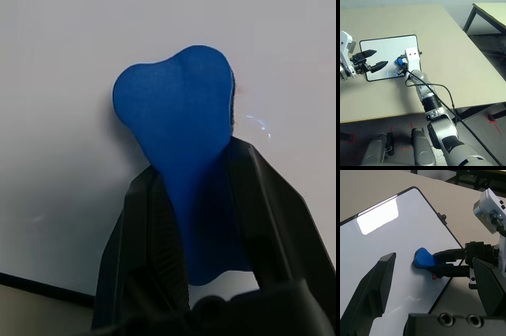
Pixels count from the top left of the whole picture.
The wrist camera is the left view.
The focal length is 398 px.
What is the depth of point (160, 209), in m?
0.111
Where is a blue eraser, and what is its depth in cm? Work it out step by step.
Pixel: (179, 123)
Edge pixels: (163, 60), (233, 268)
Span in pixels = √((233 − 163)² + (268 − 60)²) = 219 px
Real span ≈ 7.2 cm
Depth = focal length × real span / span in pixels = 398 × 7.2 / 219 = 13.1 cm
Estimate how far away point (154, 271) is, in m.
0.087
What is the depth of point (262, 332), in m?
0.060
